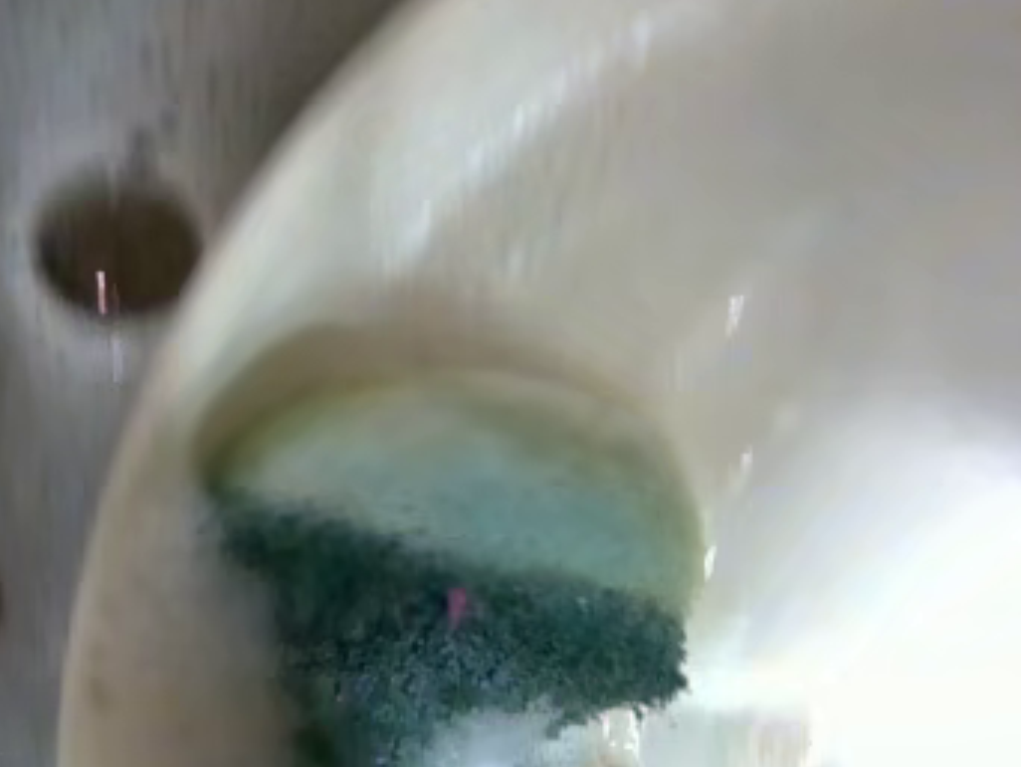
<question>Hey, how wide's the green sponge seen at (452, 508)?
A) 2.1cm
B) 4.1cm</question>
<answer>B)</answer>
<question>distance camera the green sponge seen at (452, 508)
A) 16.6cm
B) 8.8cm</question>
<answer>B)</answer>
